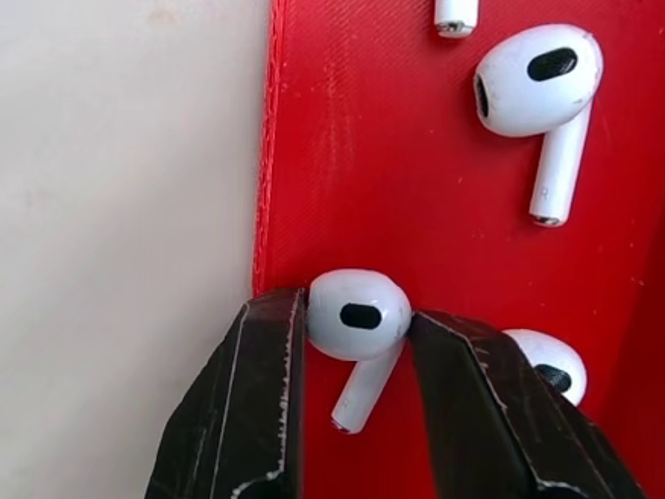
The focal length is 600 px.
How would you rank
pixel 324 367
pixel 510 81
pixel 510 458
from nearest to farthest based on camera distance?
pixel 510 458
pixel 510 81
pixel 324 367

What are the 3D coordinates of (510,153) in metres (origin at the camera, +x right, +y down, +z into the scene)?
(0.029, -0.015, 0.099)

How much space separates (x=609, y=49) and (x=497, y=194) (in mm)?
28

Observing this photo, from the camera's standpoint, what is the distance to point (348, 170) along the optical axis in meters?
0.098

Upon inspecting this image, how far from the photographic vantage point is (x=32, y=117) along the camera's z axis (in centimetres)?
9.4

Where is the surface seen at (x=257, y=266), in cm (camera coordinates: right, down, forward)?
(-1.3, 0.3, 10.0)

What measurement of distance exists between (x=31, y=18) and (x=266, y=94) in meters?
0.037

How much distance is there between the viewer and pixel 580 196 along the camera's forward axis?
10.1cm

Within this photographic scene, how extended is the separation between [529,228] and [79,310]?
79 mm

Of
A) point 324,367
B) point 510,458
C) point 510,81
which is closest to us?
point 510,458

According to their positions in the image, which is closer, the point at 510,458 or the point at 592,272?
the point at 510,458

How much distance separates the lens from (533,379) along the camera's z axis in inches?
2.90

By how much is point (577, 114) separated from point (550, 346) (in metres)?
0.038

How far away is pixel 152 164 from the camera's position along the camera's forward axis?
0.319ft

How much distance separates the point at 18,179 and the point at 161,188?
0.075 ft

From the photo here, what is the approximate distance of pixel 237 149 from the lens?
98 millimetres

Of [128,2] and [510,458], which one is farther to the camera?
[128,2]

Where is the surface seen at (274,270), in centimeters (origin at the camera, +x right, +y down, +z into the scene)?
(-1.0, 0.4, 10.2)

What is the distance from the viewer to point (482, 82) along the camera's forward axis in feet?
0.298

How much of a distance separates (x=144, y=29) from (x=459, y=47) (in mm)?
48

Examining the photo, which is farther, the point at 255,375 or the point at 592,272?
the point at 592,272

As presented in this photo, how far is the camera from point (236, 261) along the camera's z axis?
0.102 m

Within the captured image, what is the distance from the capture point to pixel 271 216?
0.099 meters
